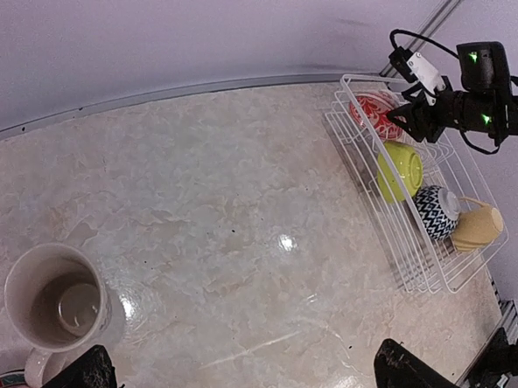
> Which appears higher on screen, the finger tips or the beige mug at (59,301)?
In the shot, the beige mug at (59,301) appears higher than the finger tips.
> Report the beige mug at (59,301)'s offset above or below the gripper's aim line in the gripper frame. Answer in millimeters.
Go 154mm down.
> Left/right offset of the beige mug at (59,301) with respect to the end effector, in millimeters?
My estimate is 219mm to the left.
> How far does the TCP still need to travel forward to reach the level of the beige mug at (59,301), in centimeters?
17.8cm.
